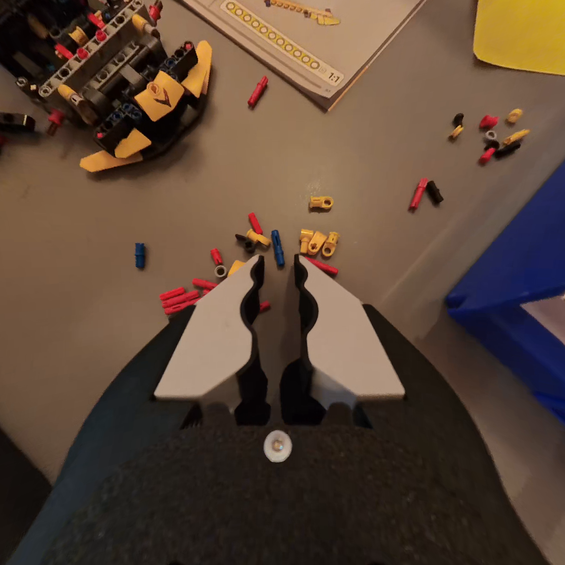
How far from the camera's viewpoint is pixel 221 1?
0.18 meters

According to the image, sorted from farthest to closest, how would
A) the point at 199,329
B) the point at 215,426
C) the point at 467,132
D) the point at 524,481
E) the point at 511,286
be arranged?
the point at 467,132
the point at 524,481
the point at 511,286
the point at 199,329
the point at 215,426

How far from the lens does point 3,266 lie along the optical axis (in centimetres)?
15.4

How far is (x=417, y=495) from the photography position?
4.3 centimetres

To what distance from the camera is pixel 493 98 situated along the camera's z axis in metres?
0.18

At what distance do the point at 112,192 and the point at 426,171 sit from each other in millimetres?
221

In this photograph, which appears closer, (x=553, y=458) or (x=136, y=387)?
(x=136, y=387)

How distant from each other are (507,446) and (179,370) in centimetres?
20.3

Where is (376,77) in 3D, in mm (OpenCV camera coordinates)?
(71, -156, 180)

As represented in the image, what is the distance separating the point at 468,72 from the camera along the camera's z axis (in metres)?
0.18

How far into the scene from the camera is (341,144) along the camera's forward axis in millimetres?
172

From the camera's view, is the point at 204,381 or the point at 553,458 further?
the point at 553,458

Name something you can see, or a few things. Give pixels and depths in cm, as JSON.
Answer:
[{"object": "blue bin", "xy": [516, 275], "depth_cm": 10.8}]

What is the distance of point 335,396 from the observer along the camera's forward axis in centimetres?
6.7

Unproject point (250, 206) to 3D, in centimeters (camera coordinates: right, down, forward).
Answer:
(-2.2, -5.3, 16.4)

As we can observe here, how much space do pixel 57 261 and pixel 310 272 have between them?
0.17m

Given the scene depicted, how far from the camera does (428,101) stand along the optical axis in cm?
17.8

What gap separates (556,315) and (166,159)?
0.24 metres
